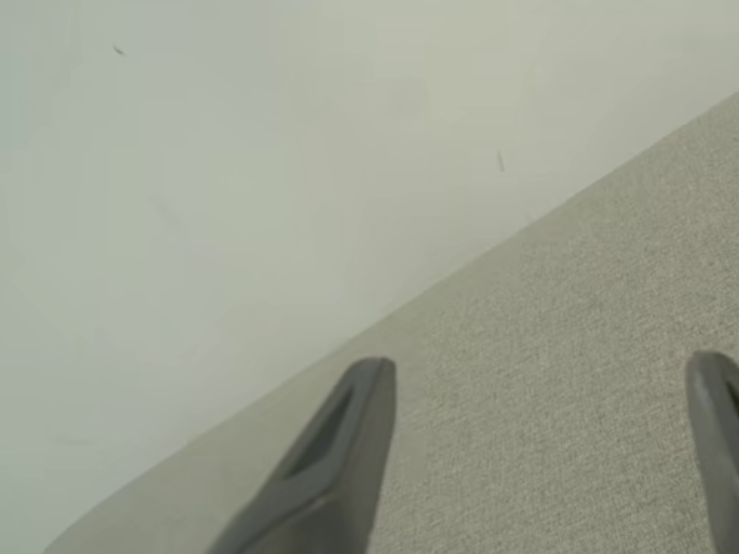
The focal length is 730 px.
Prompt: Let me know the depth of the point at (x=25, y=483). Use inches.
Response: 37.6

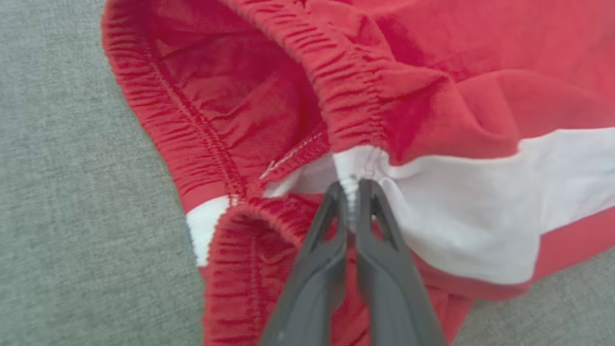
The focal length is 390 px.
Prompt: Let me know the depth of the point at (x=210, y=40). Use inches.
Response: 5.9

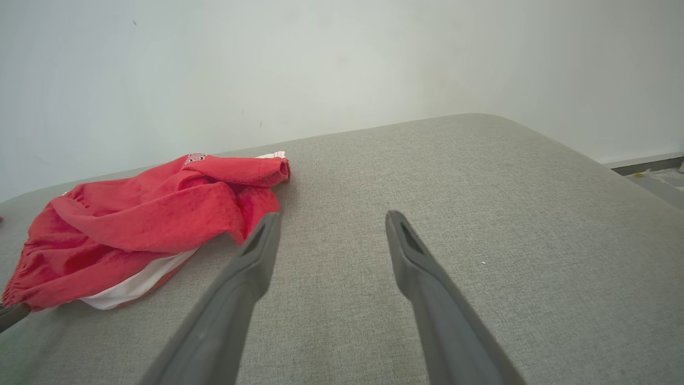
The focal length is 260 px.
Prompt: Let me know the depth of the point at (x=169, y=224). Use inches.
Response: 8.1

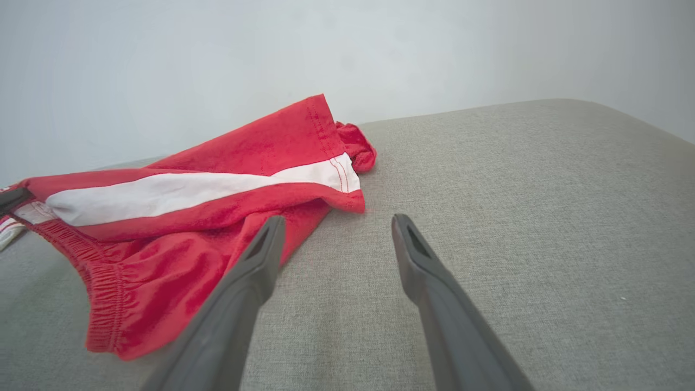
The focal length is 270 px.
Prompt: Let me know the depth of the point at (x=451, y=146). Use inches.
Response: 12.0

